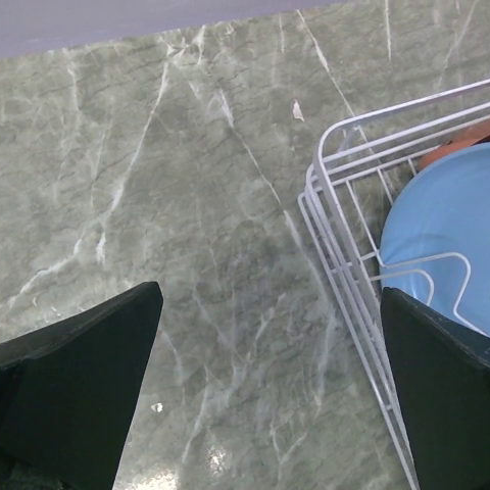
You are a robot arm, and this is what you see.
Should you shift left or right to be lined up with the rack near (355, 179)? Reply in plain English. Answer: right
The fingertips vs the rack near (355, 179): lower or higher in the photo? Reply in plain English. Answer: The fingertips are lower in the photo.
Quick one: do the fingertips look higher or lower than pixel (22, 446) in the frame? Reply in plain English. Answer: In the frame, the fingertips appear higher than pixel (22, 446).
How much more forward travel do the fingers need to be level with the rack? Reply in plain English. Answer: Something like 0.181m.
